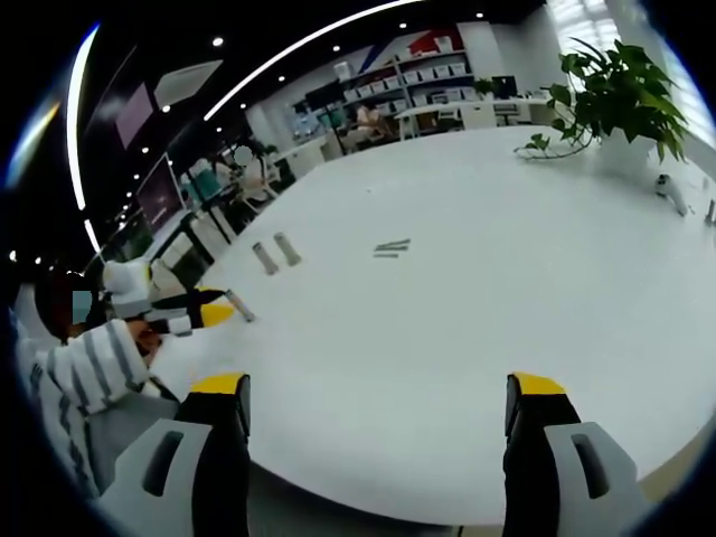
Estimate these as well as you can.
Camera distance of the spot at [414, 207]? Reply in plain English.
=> The distance from the camera to the spot at [414, 207] is 43.6 centimetres.
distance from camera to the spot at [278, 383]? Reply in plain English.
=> Looking through the camera, the spot at [278, 383] is about 23.8 centimetres away.
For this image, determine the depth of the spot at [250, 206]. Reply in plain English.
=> From where the picture was taken, the spot at [250, 206] is about 225.6 centimetres away.
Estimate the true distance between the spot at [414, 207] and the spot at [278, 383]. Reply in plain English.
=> Going straight from the spot at [414, 207] to the spot at [278, 383] covers 37.3 centimetres.
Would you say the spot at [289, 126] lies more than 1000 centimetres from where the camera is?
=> No.
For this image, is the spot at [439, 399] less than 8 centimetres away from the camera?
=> No.
